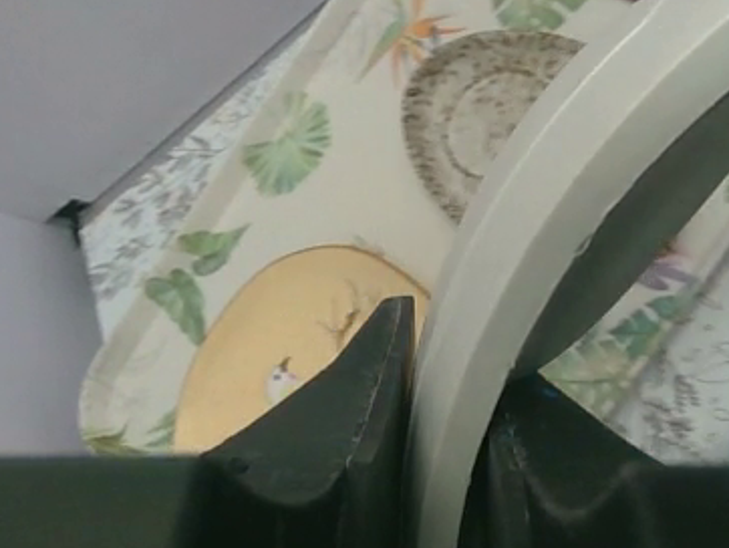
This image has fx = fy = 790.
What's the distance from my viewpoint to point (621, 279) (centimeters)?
~11.2 centimeters
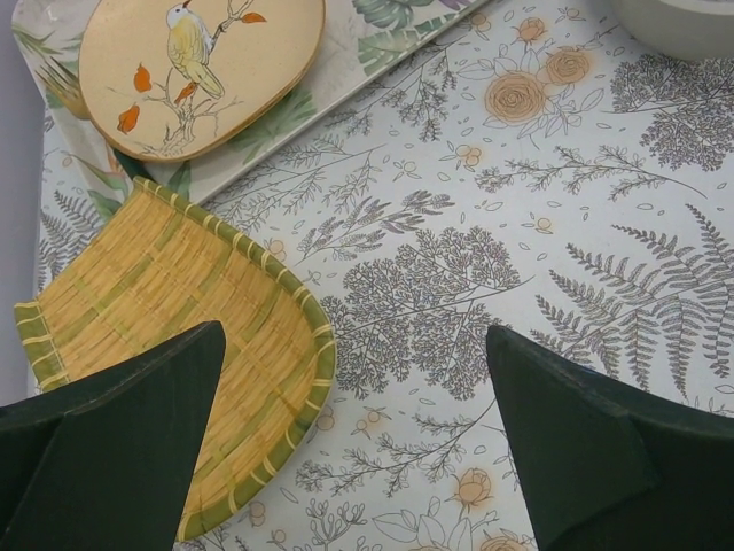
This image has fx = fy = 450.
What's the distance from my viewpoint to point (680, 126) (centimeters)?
~27.6 centimeters
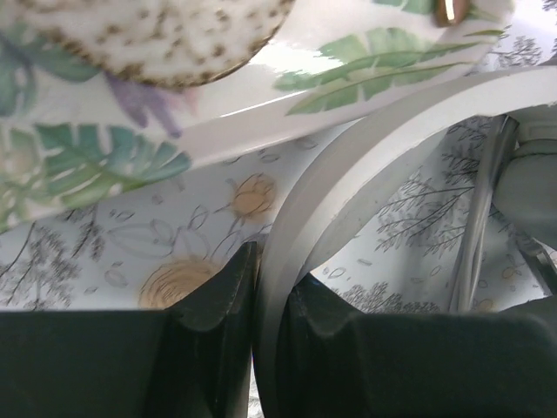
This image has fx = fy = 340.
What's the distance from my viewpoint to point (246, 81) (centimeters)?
~12.2 centimeters
